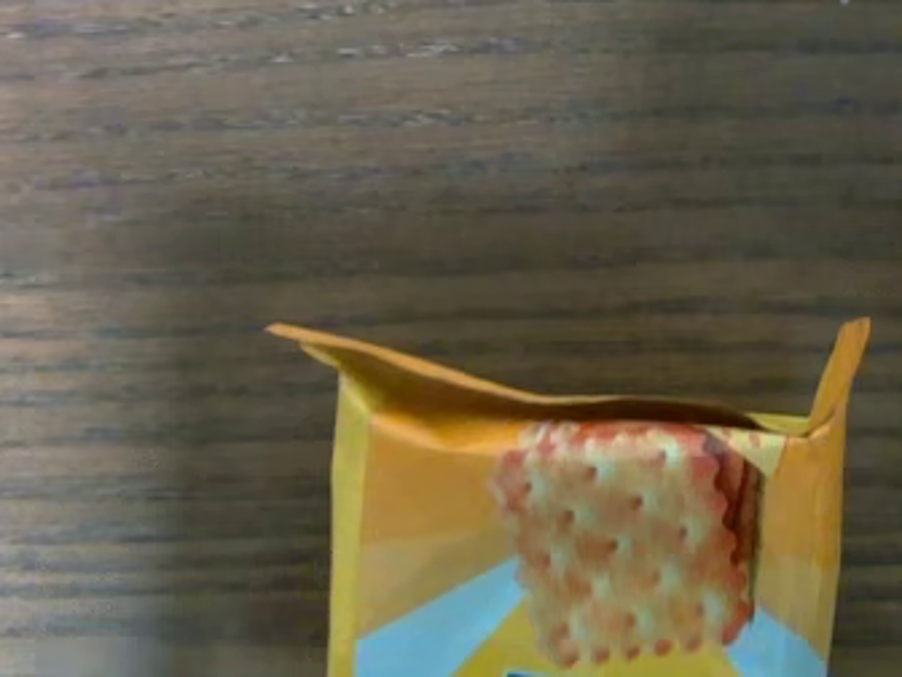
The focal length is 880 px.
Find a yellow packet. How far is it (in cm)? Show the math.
Location: (583, 552)
Opposite edges: (330, 622), (829, 620)
Apparent span = √((829 − 330)² + (622 − 620)²) = 499 px
Actual span ≈ 5.0 cm
Distance = focal length × actual span / apparent span = 880 × 5.0 / 499 = 8.8 cm
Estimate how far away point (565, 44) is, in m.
0.107
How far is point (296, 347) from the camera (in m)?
0.110
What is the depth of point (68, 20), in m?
0.108
